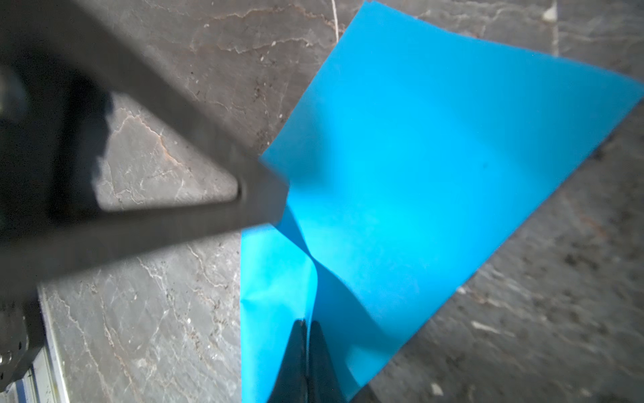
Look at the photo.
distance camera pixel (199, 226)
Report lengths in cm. I'd estimate 6.5 cm.
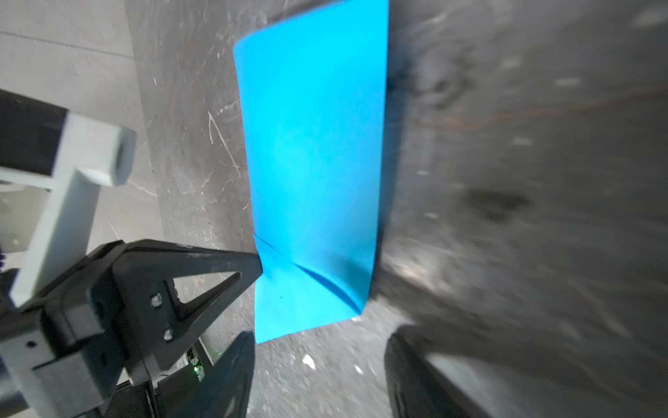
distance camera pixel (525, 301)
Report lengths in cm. I'd estimate 6.2 cm.
